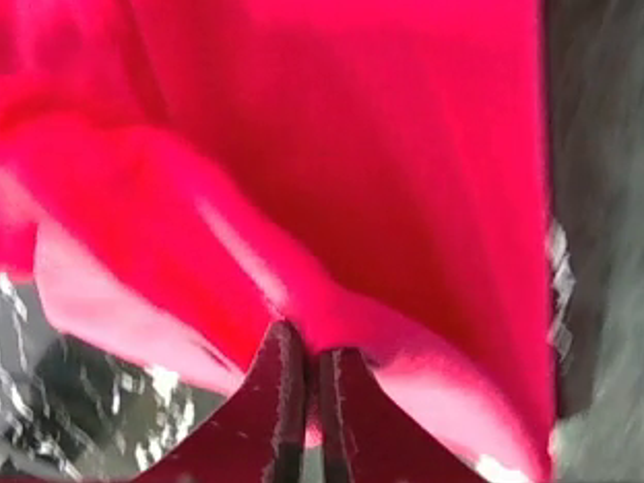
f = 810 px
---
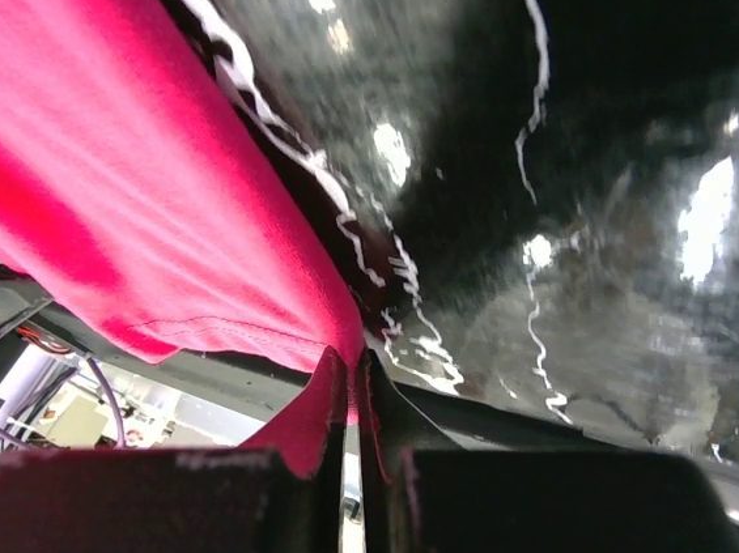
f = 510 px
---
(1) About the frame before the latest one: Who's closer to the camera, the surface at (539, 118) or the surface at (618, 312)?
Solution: the surface at (539, 118)
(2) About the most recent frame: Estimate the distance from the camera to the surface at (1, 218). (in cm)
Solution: roughly 14.6 centimetres
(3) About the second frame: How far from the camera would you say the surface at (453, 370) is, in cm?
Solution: roughly 14.9 centimetres
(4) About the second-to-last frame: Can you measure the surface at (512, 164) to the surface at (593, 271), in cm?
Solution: roughly 4.0 centimetres
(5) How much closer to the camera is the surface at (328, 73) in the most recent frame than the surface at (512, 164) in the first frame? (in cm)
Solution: 11.6 centimetres
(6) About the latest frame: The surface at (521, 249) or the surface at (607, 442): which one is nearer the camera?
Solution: the surface at (521, 249)
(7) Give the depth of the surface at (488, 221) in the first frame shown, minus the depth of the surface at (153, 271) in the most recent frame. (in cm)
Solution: 4.3 centimetres
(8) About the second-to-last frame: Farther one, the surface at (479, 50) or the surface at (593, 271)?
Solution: the surface at (593, 271)
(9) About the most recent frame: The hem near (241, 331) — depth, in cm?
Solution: roughly 16.6 centimetres
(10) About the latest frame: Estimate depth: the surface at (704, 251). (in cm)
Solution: roughly 7.2 centimetres
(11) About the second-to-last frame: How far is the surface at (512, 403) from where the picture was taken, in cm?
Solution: roughly 22.7 centimetres
